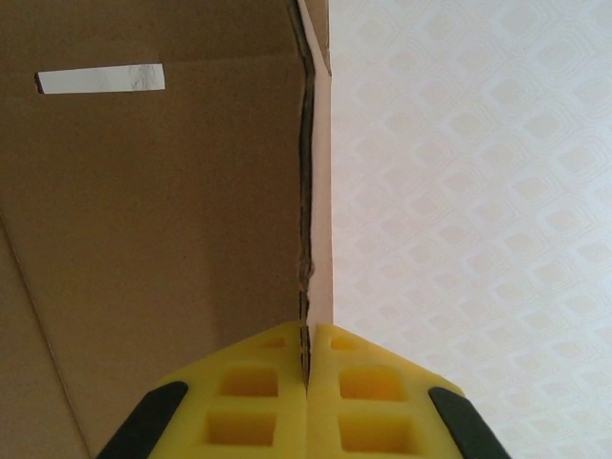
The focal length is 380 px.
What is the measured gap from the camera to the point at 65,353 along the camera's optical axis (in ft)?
0.543

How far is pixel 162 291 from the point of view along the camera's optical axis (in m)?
0.136

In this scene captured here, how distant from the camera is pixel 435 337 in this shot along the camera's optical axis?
505 mm

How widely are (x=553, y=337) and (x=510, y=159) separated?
8.75 inches

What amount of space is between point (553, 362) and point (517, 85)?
13.00 inches

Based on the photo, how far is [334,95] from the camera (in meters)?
0.444

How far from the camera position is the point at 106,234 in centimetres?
13.5

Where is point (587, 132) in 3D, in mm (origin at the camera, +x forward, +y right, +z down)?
(357, 272, -92)

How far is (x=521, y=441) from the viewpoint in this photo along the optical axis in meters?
0.510

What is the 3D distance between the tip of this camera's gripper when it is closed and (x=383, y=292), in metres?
0.434

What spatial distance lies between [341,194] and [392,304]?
0.167 m

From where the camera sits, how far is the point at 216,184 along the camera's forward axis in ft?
0.372

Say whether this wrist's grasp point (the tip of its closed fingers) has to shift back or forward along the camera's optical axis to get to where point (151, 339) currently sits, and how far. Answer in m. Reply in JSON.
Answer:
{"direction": "forward", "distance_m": 0.051}

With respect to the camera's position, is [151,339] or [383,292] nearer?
[151,339]

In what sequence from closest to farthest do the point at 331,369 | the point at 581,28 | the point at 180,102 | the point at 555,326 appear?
the point at 331,369
the point at 180,102
the point at 581,28
the point at 555,326

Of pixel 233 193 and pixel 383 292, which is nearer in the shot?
pixel 233 193

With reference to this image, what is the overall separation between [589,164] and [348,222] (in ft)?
0.867

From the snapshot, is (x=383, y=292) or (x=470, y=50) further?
(x=383, y=292)

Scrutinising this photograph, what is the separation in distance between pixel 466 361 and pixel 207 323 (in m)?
0.467

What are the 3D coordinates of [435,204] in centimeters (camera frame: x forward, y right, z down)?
(44.1, 15.4, -2.8)

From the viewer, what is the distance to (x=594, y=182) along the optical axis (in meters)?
0.369

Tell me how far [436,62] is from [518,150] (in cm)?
12.5

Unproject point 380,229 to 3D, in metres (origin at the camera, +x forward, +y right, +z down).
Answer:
(0.481, 0.097, 0.002)

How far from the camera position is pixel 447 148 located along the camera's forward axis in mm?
414

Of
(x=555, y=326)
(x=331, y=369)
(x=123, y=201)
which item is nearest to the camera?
(x=331, y=369)

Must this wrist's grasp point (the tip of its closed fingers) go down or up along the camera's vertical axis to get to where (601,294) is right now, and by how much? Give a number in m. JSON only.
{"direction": "down", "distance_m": 0.042}

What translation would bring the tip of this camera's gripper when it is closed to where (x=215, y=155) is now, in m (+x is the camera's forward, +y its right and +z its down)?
(0.015, -0.027, -0.051)
